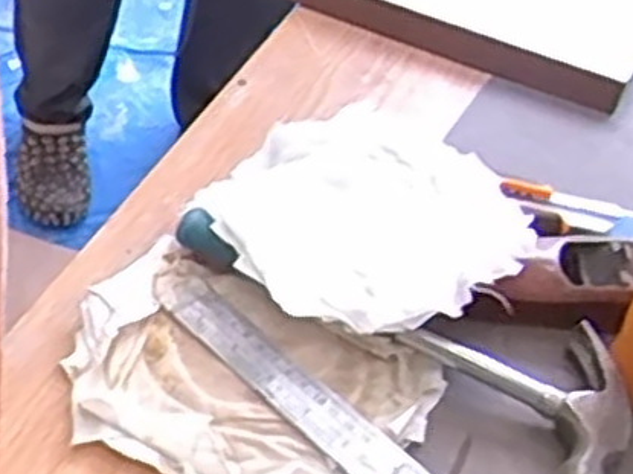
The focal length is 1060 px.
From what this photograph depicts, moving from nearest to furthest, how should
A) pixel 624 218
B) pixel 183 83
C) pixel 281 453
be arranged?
pixel 281 453 → pixel 624 218 → pixel 183 83

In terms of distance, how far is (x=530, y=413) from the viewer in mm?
551

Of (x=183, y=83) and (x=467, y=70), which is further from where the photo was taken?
(x=183, y=83)

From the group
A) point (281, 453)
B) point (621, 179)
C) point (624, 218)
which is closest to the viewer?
point (281, 453)

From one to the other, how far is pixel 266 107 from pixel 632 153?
0.825 feet

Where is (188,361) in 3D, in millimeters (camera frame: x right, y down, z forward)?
(-65, 64, 533)

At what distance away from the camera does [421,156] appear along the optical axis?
2.169 ft

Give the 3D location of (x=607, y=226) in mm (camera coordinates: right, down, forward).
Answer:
(177, -6, 664)

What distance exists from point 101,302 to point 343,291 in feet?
0.41

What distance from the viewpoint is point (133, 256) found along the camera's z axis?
59.2 centimetres

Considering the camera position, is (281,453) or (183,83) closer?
(281,453)

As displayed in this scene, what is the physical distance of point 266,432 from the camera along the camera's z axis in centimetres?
50.9

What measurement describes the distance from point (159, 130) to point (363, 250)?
1.13m

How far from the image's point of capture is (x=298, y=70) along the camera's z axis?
0.76 meters

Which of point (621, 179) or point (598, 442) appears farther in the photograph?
point (621, 179)

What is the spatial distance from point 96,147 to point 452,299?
115.8 centimetres

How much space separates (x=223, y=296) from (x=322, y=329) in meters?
0.06

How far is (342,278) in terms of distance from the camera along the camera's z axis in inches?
21.84

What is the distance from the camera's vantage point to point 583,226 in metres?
0.66

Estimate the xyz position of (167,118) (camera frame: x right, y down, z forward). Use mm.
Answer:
(-237, -189, 1668)

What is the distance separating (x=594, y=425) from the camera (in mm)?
539

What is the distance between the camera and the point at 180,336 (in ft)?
1.77

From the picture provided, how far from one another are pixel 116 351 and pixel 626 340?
268 mm
